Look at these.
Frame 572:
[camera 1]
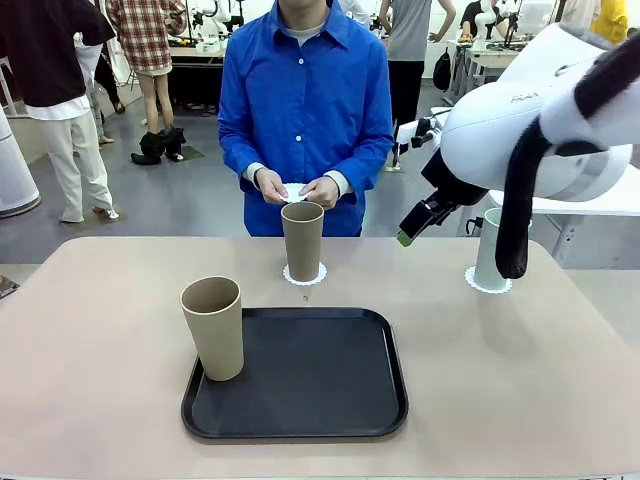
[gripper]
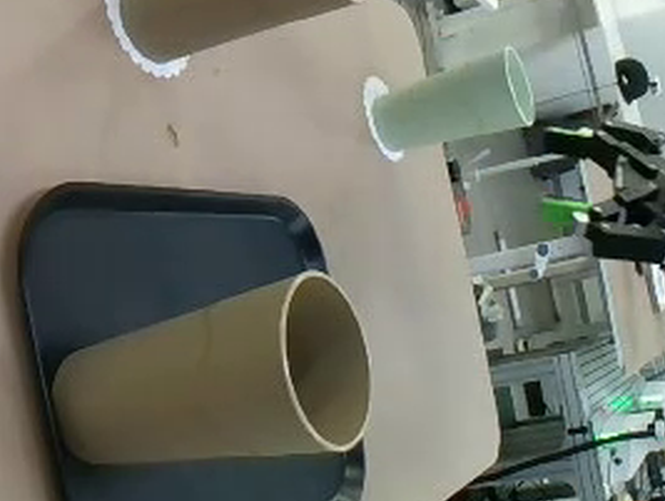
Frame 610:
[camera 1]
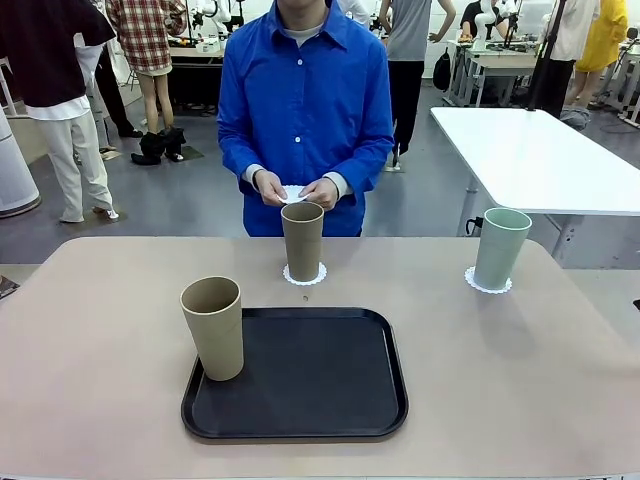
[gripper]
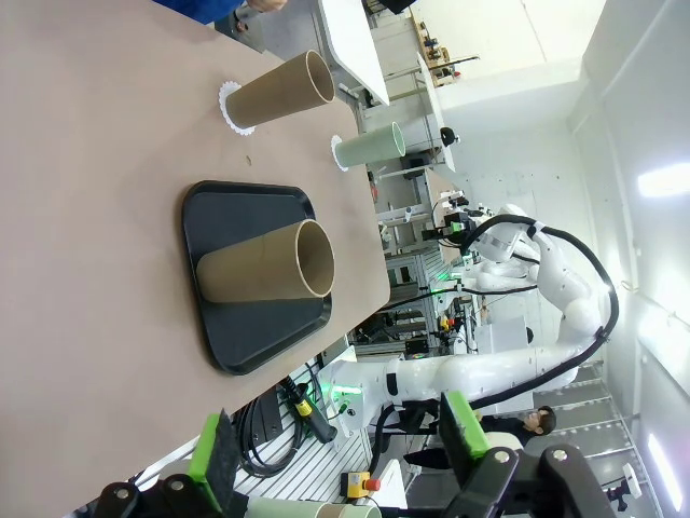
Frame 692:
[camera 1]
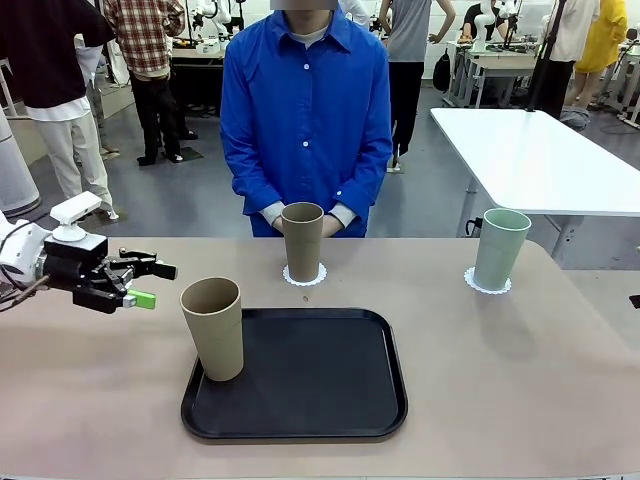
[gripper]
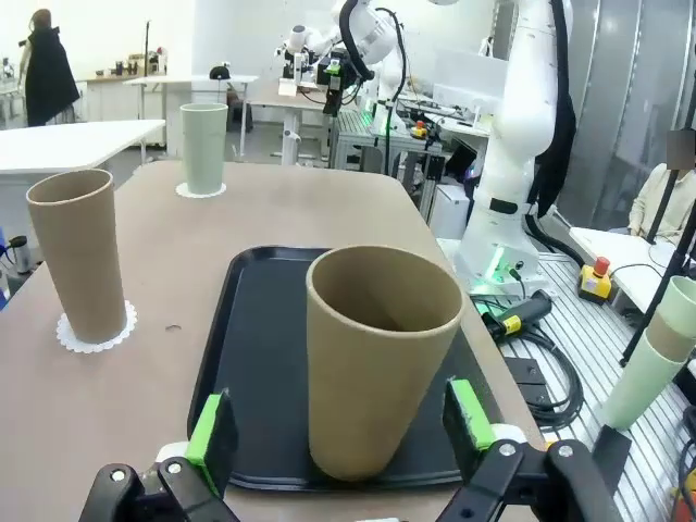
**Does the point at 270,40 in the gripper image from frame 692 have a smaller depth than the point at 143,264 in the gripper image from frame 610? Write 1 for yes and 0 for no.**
0

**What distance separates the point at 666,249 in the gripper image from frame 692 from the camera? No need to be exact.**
105 cm

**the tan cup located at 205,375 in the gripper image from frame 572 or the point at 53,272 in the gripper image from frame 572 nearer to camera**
the tan cup located at 205,375 in the gripper image from frame 572

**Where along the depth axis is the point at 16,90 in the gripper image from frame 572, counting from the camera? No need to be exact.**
48 cm

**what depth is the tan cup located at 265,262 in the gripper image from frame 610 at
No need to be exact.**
41 cm

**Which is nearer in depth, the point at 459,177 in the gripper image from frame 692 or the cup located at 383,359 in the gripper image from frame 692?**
the cup located at 383,359 in the gripper image from frame 692

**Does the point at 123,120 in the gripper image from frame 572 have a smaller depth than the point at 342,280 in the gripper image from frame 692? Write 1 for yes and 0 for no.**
0

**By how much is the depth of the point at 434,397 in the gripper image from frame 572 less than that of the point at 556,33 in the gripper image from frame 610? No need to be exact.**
200 cm

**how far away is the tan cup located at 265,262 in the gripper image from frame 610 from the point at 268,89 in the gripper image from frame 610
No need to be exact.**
27 cm

